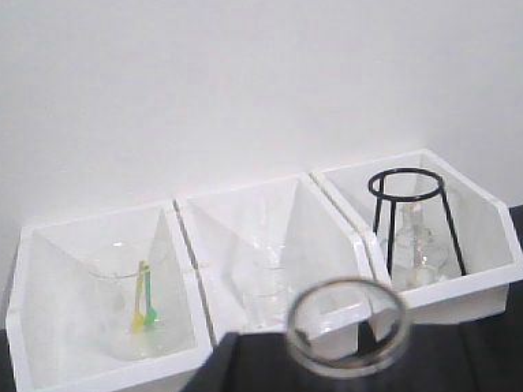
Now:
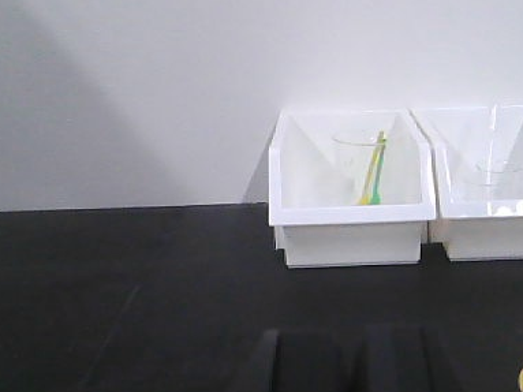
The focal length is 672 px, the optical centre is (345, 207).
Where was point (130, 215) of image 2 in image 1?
out of view
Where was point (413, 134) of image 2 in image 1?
[176, 258]
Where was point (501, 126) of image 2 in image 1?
[274, 201]
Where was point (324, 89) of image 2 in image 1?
[70, 194]
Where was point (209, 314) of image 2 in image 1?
out of view
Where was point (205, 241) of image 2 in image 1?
out of view
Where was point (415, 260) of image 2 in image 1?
out of view
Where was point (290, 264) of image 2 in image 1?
out of view
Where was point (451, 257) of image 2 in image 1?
hidden
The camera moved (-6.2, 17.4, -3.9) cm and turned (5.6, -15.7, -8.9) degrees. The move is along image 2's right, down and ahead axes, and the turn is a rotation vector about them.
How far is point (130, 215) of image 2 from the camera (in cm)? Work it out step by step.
Same point in image 1: out of view, so can't triangulate
Estimated depth ≈ 83.0 cm
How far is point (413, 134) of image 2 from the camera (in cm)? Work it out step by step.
Same point in image 1: (176, 258)
Lens distortion: small
With the camera's turn undone = (176, 258) rotated by (-5.6, 15.7, 8.9) degrees = (351, 310)
Disparity in y = 310 - 134 = 176 px
Pixels from centre = 310 - 207 = 103 px
Depth = (focal length × move down - pixels from centre × move ahead) / disparity = (672 × 17.4 - 103 × (-3.9)) / 176 = (11692.8 - (-401.7)) / 176 = 12094.5 / 176 = 68.7 cm
